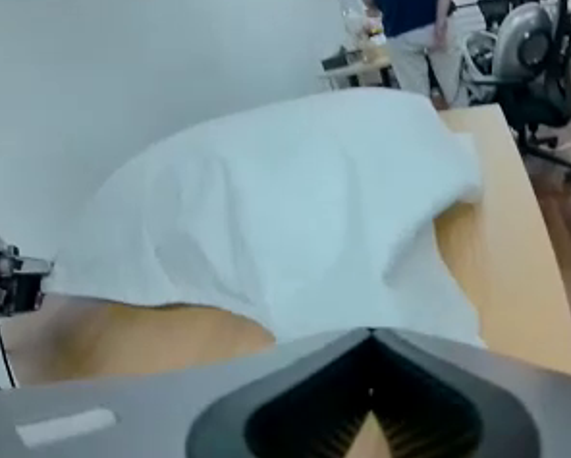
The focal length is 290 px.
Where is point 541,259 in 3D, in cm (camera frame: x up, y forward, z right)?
(-3.9, 20.8, 23.8)

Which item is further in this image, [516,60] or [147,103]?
[147,103]

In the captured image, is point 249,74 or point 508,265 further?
point 249,74

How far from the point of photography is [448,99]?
4.417ft

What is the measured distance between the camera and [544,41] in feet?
2.321

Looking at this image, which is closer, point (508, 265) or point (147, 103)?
point (508, 265)

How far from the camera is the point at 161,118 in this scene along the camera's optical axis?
152.3cm

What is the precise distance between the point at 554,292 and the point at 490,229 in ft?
0.341

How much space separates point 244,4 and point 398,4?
1342 millimetres

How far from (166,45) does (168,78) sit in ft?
0.636

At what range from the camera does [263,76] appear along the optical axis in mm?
2143

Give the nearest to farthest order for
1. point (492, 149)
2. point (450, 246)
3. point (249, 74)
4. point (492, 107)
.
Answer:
point (450, 246) → point (492, 149) → point (492, 107) → point (249, 74)

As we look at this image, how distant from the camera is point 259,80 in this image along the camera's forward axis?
2.117 metres

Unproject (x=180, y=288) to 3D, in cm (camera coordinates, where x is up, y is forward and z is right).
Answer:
(-7.0, 35.1, -12.4)

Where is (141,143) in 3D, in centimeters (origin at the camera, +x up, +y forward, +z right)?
(40.5, 145.1, -74.6)

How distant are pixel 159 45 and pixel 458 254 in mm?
1800

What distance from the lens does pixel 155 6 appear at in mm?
1366

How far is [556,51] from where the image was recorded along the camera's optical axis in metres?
0.700

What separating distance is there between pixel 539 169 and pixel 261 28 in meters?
2.292

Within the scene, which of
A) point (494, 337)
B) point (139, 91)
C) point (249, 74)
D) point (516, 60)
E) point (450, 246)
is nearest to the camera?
point (494, 337)

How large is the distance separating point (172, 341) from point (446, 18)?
1.660m

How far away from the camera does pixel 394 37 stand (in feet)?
4.067

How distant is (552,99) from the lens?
82.7 centimetres
